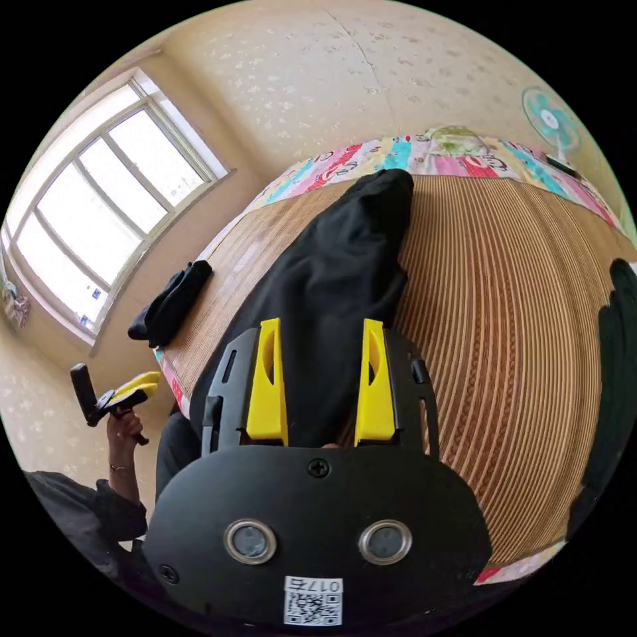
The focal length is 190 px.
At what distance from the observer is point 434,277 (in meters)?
0.247

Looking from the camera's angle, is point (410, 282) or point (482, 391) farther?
point (410, 282)

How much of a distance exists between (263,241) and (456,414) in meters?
0.659

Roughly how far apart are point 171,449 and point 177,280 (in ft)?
1.909

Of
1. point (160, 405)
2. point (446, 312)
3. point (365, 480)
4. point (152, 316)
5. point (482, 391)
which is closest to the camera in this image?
point (365, 480)

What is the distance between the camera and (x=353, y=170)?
0.617 meters

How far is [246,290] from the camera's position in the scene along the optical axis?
456 mm

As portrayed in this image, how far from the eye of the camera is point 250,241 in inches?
25.11

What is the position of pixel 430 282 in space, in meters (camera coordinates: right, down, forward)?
(0.165, -0.067, 0.246)

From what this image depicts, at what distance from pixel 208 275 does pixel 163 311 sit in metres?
0.237

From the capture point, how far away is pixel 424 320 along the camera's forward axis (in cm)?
22.3

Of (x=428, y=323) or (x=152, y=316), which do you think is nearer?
(x=428, y=323)

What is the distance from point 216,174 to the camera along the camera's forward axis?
123.6 cm

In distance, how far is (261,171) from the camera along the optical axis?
136.4 centimetres

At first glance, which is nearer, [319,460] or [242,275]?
[319,460]

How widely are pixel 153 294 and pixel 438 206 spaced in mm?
1659

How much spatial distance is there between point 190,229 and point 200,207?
21.3 centimetres

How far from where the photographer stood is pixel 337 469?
45 mm

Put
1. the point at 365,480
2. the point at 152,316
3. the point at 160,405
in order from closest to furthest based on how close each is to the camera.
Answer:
1. the point at 365,480
2. the point at 152,316
3. the point at 160,405

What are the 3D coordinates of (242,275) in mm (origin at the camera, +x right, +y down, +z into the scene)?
(-230, -156, 517)

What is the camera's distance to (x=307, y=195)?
63.8cm

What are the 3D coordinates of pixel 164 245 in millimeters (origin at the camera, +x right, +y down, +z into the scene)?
(-1145, -603, 1021)

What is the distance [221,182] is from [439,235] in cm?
176.5
